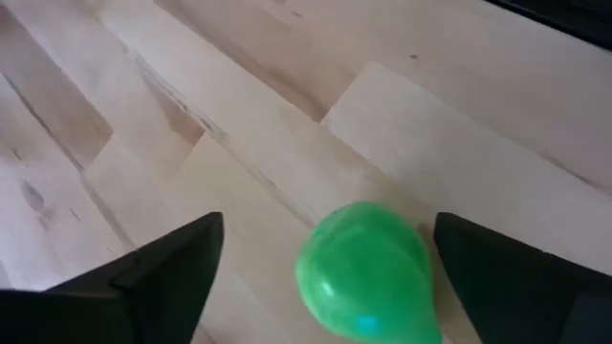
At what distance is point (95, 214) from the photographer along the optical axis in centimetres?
19.3

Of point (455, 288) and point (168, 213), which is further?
point (168, 213)

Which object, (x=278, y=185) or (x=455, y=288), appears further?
(x=278, y=185)

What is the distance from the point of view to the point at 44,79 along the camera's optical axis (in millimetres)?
242

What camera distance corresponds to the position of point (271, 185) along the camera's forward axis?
15.6cm

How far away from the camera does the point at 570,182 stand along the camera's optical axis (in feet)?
0.378

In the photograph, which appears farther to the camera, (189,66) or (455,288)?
(189,66)

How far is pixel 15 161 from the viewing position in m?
0.234

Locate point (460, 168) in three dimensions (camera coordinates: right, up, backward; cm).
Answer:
(6.3, 0.3, -12.8)

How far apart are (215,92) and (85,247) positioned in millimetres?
127

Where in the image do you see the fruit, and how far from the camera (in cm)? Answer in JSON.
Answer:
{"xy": [368, 270], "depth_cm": 9.5}

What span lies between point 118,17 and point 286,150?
0.179 meters

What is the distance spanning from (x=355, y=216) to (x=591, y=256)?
8.6 cm

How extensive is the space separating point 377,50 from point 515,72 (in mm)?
60

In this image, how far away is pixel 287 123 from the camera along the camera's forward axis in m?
0.159

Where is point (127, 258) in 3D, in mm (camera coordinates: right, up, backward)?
(-41, -19, -69)

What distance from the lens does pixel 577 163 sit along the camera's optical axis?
116 millimetres

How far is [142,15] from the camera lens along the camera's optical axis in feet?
0.706
